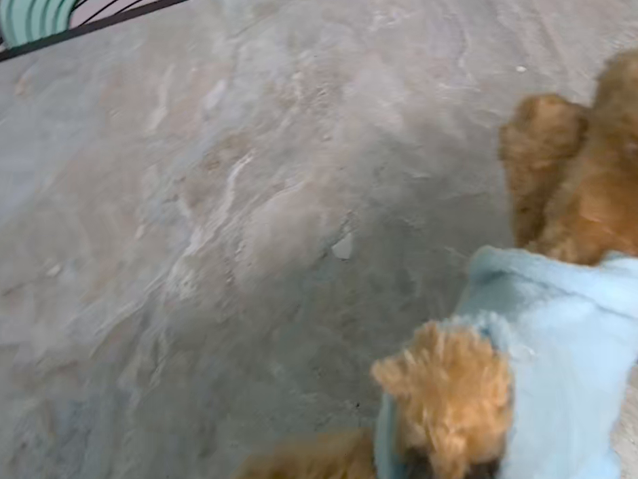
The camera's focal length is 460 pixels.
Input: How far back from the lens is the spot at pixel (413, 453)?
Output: 89 mm.
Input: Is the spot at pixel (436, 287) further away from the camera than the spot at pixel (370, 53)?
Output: No.
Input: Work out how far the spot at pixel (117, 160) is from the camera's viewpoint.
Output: 406 mm.
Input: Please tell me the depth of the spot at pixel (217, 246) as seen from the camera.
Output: 360 mm.
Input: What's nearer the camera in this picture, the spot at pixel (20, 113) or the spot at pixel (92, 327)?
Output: The spot at pixel (92, 327).
